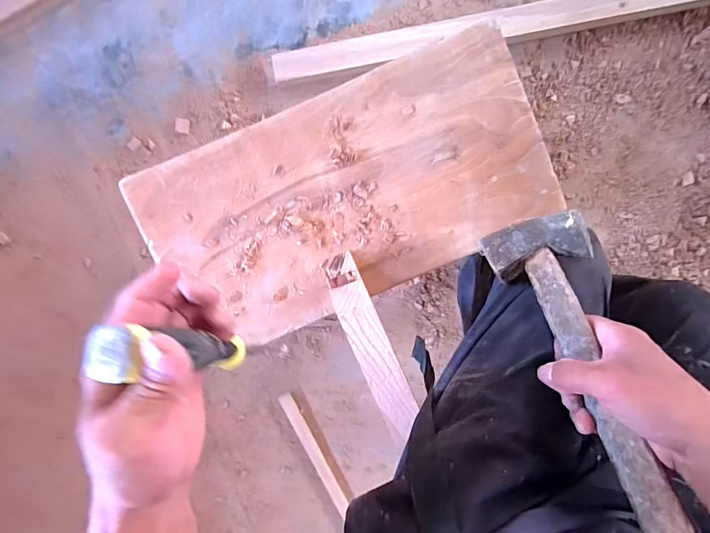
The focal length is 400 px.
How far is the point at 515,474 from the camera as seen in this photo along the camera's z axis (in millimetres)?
324

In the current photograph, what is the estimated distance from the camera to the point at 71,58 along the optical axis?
0.850 m

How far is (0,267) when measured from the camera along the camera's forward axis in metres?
1.061

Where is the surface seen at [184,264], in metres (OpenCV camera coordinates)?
(-0.194, -0.002, 0.458)

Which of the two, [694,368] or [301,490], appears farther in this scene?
[301,490]

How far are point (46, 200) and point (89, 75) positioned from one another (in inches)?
14.21

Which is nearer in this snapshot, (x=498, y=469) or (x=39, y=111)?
(x=498, y=469)

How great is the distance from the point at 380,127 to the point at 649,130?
78.2 centimetres

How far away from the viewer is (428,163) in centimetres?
45.4

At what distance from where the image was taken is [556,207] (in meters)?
0.444

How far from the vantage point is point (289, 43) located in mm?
888

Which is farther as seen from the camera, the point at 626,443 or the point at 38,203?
the point at 38,203

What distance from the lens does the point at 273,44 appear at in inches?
34.65

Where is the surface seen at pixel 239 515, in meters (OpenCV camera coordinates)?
(-0.305, 0.657, 1.060)

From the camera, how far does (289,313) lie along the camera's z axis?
47.5cm

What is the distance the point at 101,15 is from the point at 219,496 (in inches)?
45.32

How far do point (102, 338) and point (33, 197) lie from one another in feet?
3.436

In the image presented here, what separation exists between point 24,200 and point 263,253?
91.4 cm

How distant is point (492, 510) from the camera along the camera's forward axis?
0.314 metres

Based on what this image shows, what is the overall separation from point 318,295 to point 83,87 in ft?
2.586

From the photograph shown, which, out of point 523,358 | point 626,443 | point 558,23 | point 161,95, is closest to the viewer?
point 626,443

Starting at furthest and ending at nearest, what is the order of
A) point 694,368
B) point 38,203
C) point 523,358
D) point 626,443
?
point 38,203, point 694,368, point 523,358, point 626,443

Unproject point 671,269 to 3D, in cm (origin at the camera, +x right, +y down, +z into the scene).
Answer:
(73.0, 0.7, 92.5)
